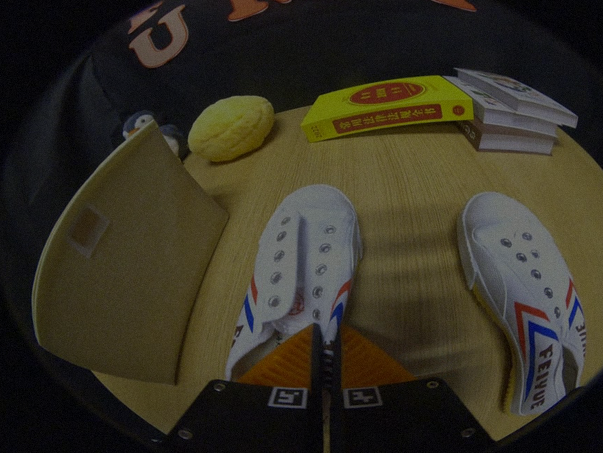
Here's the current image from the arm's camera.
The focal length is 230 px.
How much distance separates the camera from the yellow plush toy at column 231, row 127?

Roughly 32.8 centimetres

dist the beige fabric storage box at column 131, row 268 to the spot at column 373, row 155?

Roughly 29.4 centimetres

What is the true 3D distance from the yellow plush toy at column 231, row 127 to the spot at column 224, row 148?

Roughly 4.3 centimetres

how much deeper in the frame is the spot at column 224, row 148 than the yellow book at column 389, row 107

Roughly 10.9 centimetres

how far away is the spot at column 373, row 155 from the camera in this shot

Roughly 26.5 centimetres

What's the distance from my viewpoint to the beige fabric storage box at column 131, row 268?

Roughly 14.6 centimetres

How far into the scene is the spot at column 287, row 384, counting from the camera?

Roughly 7.8 centimetres

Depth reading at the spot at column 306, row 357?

Roughly 10.1 centimetres

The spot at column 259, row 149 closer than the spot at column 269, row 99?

Yep

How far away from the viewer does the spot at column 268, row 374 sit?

Roughly 8.6 centimetres

